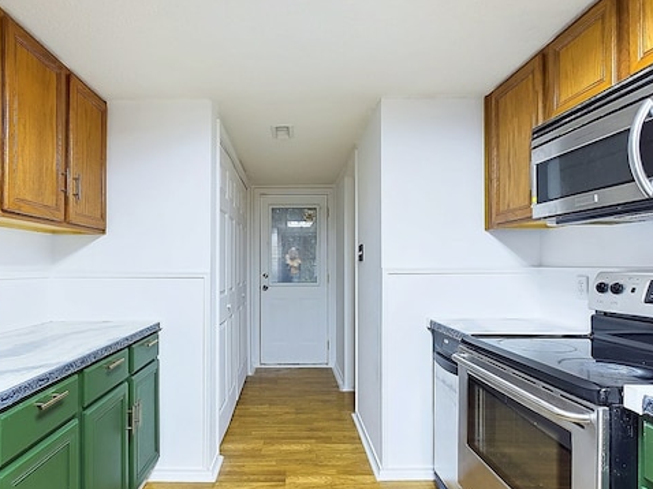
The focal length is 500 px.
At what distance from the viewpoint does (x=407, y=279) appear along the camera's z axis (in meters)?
2.82

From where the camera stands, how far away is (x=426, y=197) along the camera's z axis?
9.30ft

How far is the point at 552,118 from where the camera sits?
211cm

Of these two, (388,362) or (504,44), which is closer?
(504,44)

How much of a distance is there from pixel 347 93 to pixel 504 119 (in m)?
0.81

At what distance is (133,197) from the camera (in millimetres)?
2763

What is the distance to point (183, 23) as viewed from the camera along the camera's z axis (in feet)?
6.25

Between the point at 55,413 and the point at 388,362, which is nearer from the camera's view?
the point at 55,413

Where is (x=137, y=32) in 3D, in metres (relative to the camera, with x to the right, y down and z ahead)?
(-0.75, -0.84, 1.96)

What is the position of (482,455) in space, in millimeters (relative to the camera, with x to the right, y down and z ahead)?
(578, 787, 1902)

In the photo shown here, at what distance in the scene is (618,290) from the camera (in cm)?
197

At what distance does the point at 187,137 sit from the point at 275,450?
1.98 m

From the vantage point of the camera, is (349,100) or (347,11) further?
(349,100)

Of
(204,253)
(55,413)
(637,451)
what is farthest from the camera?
(204,253)

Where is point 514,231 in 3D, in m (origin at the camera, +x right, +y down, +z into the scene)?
(1.03, -0.07, 2.87)

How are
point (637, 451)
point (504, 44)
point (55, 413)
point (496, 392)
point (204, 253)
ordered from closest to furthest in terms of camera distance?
point (637, 451)
point (55, 413)
point (496, 392)
point (504, 44)
point (204, 253)

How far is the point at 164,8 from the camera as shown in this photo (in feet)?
5.87

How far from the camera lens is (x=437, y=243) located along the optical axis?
112 inches

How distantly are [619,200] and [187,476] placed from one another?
241cm

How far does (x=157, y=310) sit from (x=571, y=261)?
7.22ft

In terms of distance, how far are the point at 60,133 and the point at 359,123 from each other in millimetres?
1831

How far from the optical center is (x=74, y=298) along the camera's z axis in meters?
2.72

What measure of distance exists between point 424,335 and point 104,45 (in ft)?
6.97
